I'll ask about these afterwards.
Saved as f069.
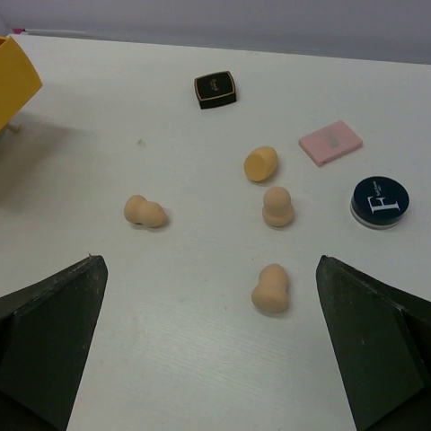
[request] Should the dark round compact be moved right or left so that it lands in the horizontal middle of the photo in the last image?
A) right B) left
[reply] B
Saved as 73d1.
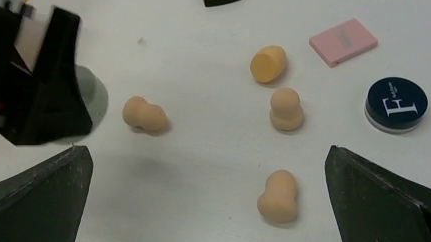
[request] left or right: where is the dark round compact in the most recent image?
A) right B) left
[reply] A
